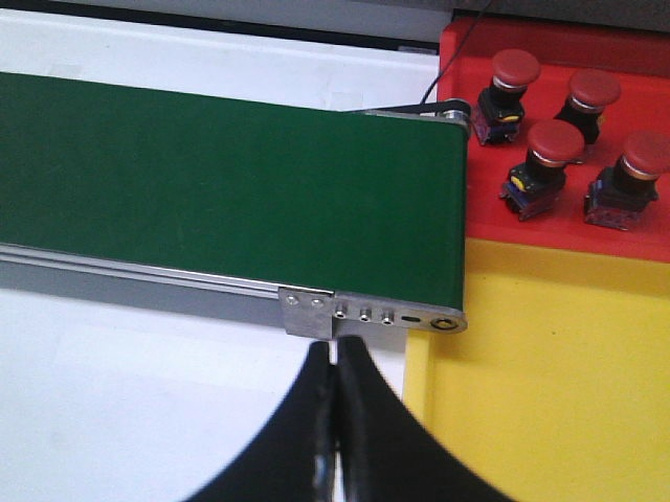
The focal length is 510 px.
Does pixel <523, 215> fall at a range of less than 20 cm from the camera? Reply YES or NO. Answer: NO
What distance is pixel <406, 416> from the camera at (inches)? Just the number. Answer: 3.2
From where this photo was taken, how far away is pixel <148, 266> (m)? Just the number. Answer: 0.315
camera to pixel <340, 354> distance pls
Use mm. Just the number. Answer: 103
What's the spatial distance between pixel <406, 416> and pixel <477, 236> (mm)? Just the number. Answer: 307
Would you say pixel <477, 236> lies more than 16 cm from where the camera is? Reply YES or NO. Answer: YES
